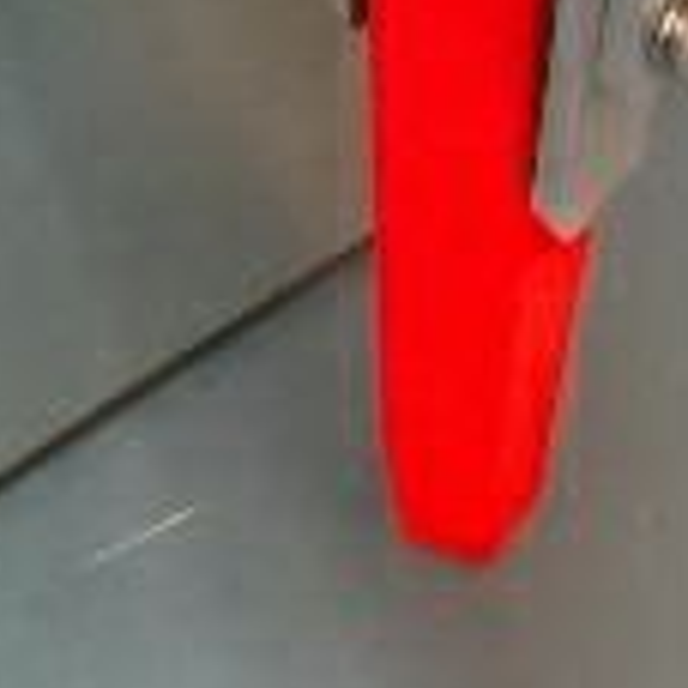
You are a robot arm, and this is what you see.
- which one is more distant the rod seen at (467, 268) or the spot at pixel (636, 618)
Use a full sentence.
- Seen from the camera, of the rod seen at (467, 268) and the spot at pixel (636, 618) the further one is the spot at pixel (636, 618).
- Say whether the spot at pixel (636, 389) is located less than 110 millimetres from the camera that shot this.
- No.
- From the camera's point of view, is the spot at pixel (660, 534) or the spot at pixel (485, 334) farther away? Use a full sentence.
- Of the spot at pixel (485, 334) and the spot at pixel (660, 534), the more remote from the camera is the spot at pixel (660, 534).
